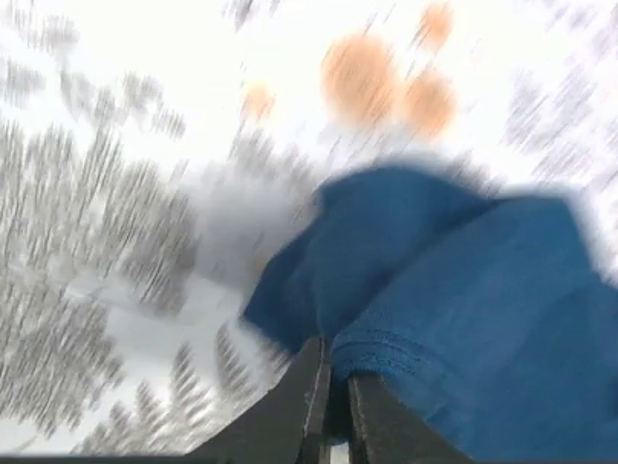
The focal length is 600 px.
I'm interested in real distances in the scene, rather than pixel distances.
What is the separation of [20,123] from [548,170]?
0.269 meters

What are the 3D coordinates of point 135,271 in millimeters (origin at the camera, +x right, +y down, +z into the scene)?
(-64, 15, 224)

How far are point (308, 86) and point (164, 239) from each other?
0.294 feet

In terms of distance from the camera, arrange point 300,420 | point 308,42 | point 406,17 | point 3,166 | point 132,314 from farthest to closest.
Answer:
1. point 406,17
2. point 308,42
3. point 132,314
4. point 3,166
5. point 300,420

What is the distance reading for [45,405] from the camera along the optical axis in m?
0.208

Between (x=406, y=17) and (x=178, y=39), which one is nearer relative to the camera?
(x=178, y=39)

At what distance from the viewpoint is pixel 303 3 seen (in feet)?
0.851

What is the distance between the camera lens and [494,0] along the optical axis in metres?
0.317

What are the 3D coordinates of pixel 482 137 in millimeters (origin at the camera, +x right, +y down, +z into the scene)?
(91, -49, 314)

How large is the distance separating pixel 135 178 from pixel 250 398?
0.326ft

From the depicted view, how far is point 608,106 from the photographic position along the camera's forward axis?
36.9 centimetres

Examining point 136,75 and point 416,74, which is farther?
point 416,74

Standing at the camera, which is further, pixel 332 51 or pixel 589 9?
pixel 589 9

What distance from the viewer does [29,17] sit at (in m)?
0.207

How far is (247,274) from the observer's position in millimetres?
246

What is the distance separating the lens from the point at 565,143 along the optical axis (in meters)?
0.349

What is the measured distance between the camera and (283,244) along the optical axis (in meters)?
0.254

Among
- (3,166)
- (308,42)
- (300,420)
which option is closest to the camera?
(300,420)

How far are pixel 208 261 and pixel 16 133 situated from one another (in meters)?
0.079

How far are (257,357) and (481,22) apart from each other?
20.4 cm

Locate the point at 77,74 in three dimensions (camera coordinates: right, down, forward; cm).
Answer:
(-7.9, -5.4, 21.5)

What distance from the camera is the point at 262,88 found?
0.820ft

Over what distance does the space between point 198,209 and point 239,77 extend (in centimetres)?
5.5
